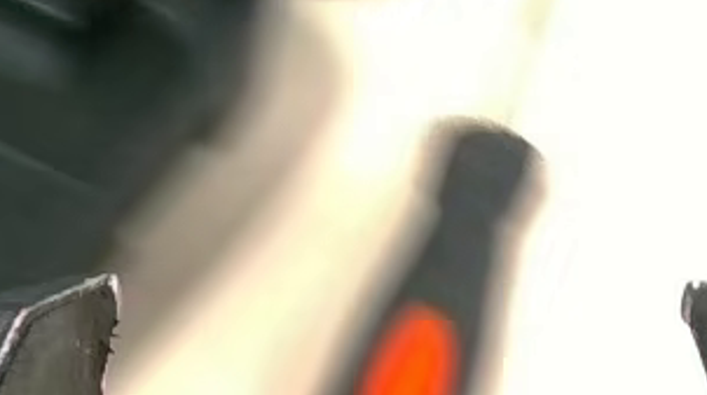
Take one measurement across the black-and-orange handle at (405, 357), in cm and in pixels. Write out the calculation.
Physical size ≈ 2.0 cm
Endpoints: (359, 339), (472, 384)
Size in pixels = √((472 - 359)² + (384 - 339)²) = 122 px
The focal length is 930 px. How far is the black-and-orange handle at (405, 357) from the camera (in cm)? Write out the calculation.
Distance from the camera = focal length × physical size / size in pixels = 930 × 2.0 / 122 = 15.2 cm
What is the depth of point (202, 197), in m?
0.17
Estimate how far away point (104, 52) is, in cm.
17.4
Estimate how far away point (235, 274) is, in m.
0.17
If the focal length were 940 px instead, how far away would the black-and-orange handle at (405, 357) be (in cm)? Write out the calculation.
Distance from the camera = focal length × physical size / size in pixels = 940 × 2.0 / 122 = 15.4 cm
